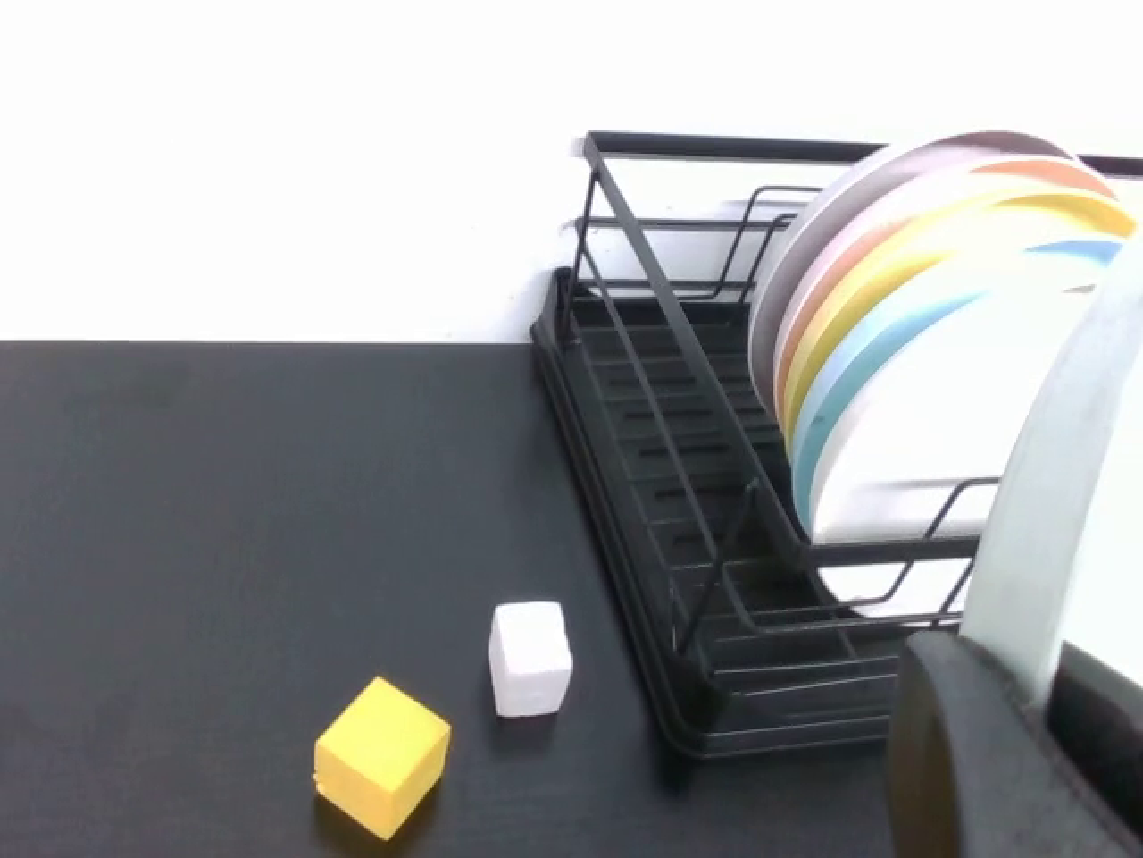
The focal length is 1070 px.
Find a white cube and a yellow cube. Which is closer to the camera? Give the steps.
White cube: pixel (529, 653), depth ≈ 45.7 cm
Yellow cube: pixel (379, 758), depth ≈ 40.6 cm
Comparison: 40.6 < 45.7
Closer: yellow cube
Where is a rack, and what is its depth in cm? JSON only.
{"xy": [756, 662], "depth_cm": 50.2}
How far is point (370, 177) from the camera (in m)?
0.575
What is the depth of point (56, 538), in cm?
50.5
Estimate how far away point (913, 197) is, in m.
0.486
